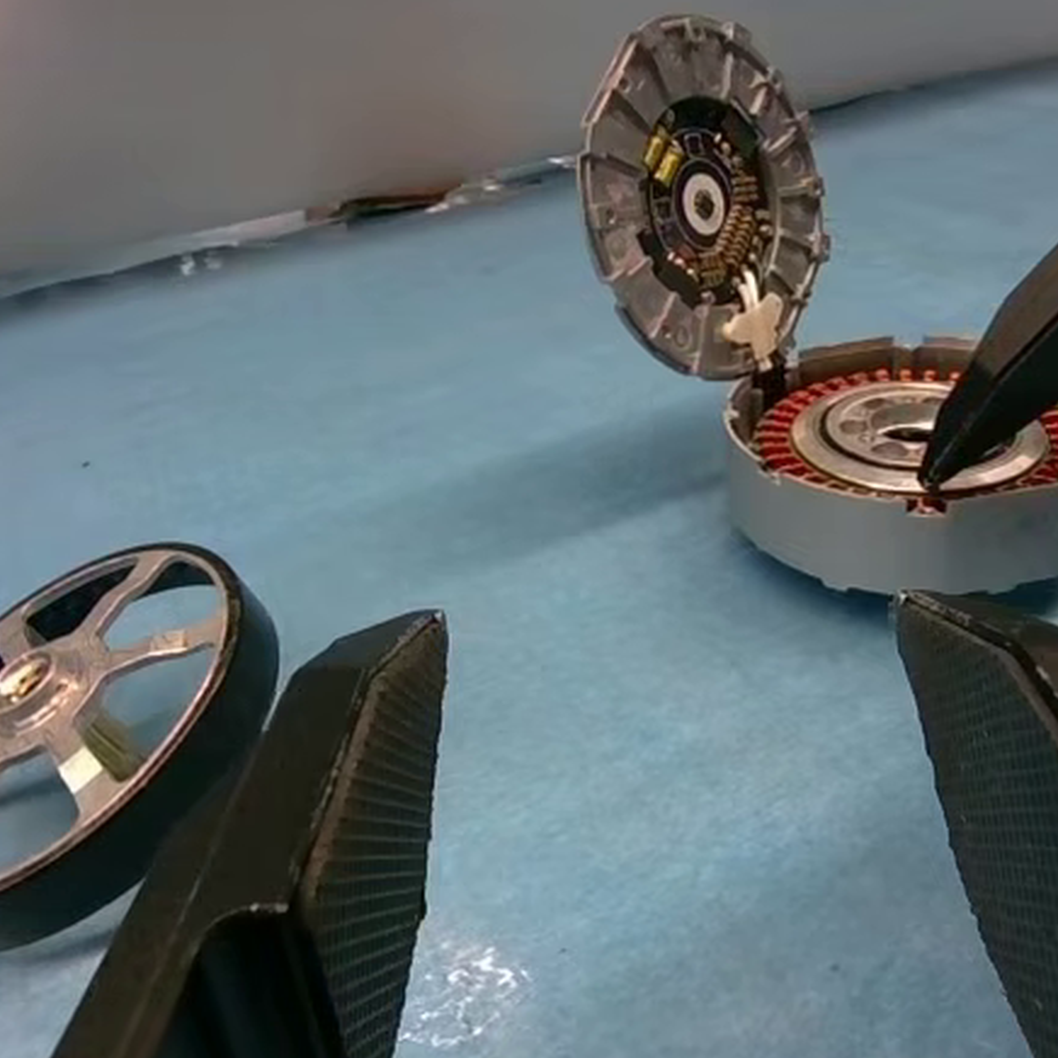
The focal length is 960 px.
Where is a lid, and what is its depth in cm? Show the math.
Position in the image: (702, 188)
Edge pixels: (664, 18), (740, 374)
Span in the image = √((740 - 664)² + (374 - 18)²) = 364 px
Real span ≈ 8.6 cm
Depth = focal length · real span / span in the image = 960 · 8.6 / 364 = 22.7 cm
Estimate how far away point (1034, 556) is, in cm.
19.4
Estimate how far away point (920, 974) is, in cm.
14.1
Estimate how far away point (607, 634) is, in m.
0.213
